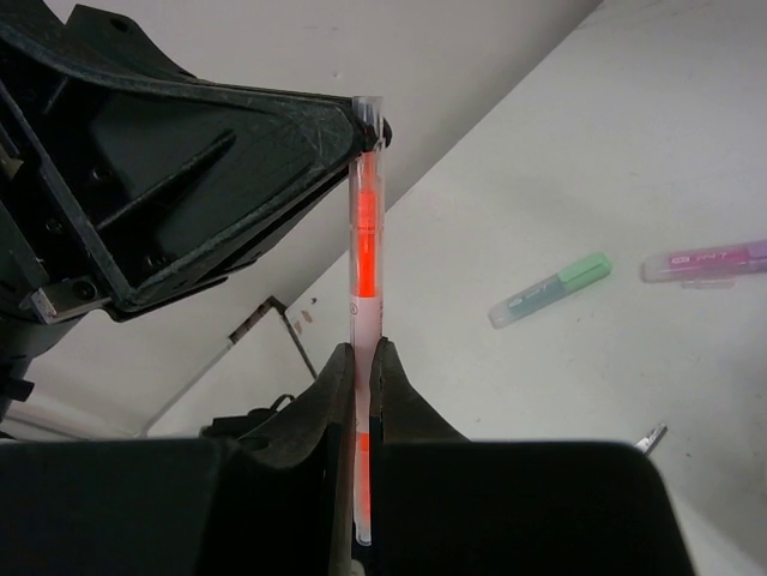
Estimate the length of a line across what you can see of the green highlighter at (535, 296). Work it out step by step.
Actual size ~ 12.1 cm
Edges: (490, 319), (608, 260)
Size in the image = sqrt((608 - 490)**2 + (319 - 260)**2) = 132 px
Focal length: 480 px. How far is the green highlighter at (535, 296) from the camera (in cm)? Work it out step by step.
Depth = focal length * actual size / size in the image = 480 * 12.1 / 132 = 44.0 cm
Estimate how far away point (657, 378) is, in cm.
36.6
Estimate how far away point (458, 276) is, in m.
0.534
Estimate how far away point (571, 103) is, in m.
0.577
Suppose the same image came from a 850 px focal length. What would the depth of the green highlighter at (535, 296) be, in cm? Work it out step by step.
Depth = focal length * actual size / size in the image = 850 * 12.1 / 132 = 77.9 cm
